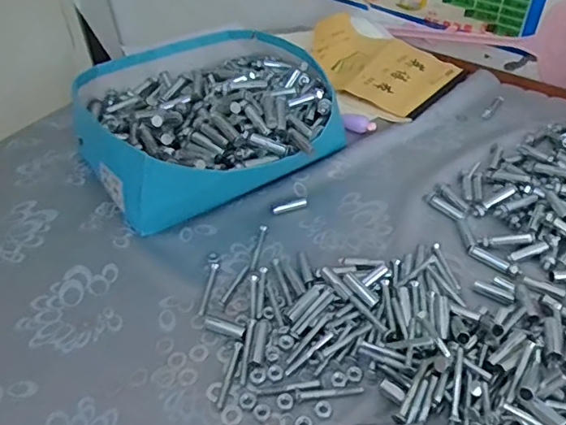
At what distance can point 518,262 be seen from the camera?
52.4 cm

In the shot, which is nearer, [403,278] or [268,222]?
[403,278]

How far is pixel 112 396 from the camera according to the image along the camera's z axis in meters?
0.442

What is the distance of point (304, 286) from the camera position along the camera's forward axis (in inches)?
20.17

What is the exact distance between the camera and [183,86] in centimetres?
65.6

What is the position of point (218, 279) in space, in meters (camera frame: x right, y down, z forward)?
(-0.062, 0.064, 0.529)

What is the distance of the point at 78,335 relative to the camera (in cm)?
49.1

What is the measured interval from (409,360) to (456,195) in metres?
0.240

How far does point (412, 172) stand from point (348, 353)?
276 mm

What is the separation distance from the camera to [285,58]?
0.744 meters

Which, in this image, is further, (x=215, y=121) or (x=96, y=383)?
(x=215, y=121)

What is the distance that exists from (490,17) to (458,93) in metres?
0.152

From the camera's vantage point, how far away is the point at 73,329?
49.5 cm

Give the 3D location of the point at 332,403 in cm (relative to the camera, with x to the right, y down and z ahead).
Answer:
(4.0, 15.2, 42.9)

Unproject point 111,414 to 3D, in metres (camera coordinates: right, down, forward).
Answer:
(-0.132, 0.157, 0.431)

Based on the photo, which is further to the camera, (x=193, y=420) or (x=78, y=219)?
(x=78, y=219)

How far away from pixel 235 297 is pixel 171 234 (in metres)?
0.111

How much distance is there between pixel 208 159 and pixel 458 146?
0.334 metres

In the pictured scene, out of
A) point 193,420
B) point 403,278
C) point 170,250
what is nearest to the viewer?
point 193,420

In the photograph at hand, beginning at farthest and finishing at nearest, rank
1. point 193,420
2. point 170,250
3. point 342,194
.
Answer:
point 342,194 > point 170,250 > point 193,420

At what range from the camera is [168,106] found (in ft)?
2.108

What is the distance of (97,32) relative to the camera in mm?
1417

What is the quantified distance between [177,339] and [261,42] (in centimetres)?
43.2
